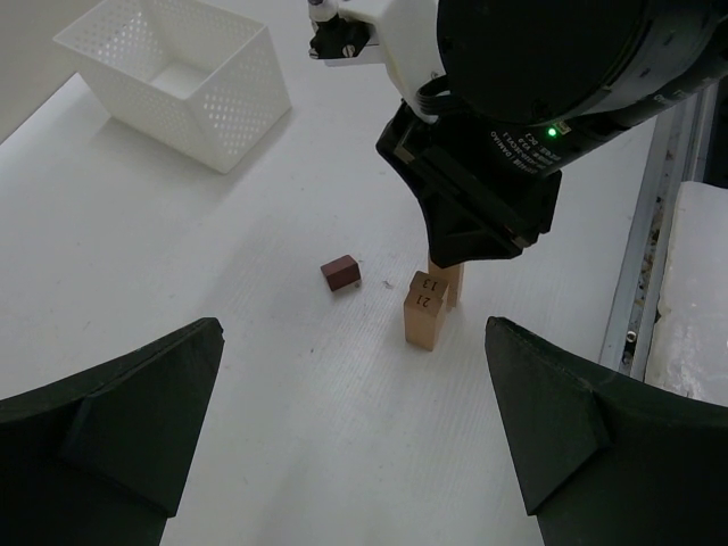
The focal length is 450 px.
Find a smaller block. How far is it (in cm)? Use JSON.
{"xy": [342, 272], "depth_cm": 38.5}
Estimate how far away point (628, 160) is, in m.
0.436
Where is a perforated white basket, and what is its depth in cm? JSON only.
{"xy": [185, 71], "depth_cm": 55.8}
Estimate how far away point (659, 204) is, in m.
0.418
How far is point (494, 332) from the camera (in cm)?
14.2
